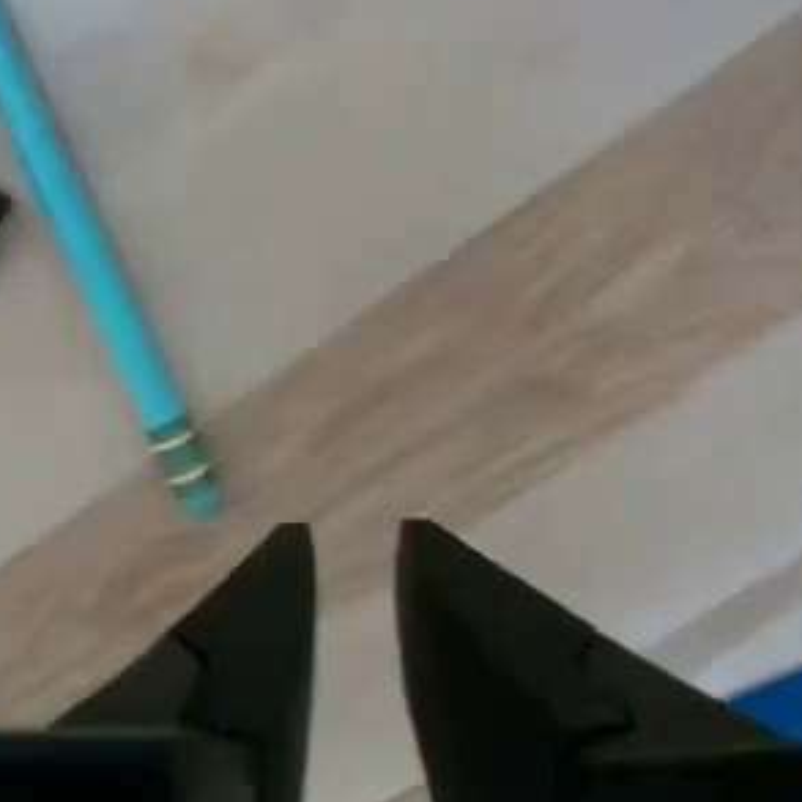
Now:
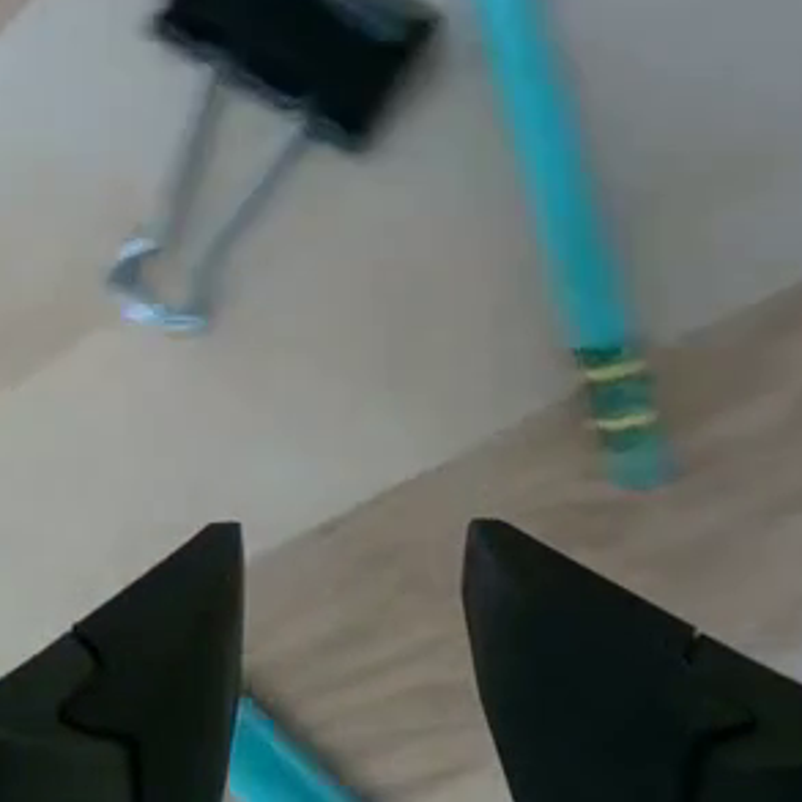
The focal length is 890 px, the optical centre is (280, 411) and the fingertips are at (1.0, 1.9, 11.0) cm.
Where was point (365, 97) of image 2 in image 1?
out of view
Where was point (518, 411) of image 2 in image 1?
[113, 478]
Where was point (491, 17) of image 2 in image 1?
[43, 192]
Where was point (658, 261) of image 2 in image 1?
[193, 362]
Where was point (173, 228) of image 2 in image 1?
out of view
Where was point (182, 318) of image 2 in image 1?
out of view
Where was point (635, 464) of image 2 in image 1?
[202, 503]
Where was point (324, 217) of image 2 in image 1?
out of view
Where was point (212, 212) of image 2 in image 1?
out of view
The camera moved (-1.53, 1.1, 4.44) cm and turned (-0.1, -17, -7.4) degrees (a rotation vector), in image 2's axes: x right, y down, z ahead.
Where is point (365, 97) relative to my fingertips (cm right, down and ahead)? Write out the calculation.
In image 1: out of view, so can't triangulate
Depth ~ 11.3 cm
Right of the camera = (x - centre x) * depth / focal length = (365 - 280) * 11.3 / 890 = 1.1 cm
Down from the camera = (y - centre y) * depth / focal length = (97 - 411) * 11.3 / 890 = -4.0 cm
Offset = (right, down, depth) - fingertips = (1.1, -4.0, 11.3) - (1.0, 1.9, 11.0) = (0.1, -5.9, 0.3) cm
Between the fingers? no
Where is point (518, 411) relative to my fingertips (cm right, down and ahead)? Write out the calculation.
In image 1: (113, 478)
Lens distortion: small
Corrected for the turn = (113, 478) rotated by (0.1, 17, 7.4) degrees = (372, 471)
Shift in x = 372 - 518 = -146 px
Pixels from centre = 372 - 280 = 92 px
Depth = (focal length * move right - pixels from centre * move ahead) / shift = (890 * (-1.53) - 92 * 4.44) / (-146) = (-1361.7 - 408.48) / (-146) = -1770.18 / (-146) = 12.1 cm
Right of the camera = (x - centre x) * depth / focal length = (518 - 280) * 12.1 / 890 = 3.2 cm
Down from the camera = (y - centre y) * depth / focal length = (411 - 411) * 12.1 / 890 = 0.0 cm
Offset = (right, down, depth) - fingertips = (3.2, 0.0, 12.1) - (1.0, 1.9, 11.0) = (2.2, -1.9, 1.1) cm
Between the fingers? no
